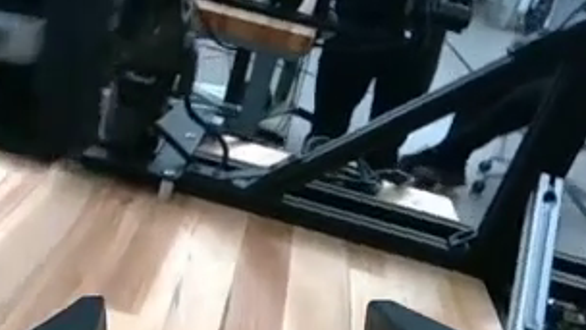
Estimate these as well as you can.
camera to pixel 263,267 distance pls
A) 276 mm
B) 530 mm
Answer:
B
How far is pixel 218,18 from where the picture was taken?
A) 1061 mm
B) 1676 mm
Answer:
B
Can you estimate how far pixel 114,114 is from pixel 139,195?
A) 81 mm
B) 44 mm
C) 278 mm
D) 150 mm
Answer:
A
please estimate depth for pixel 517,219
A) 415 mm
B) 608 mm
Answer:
B
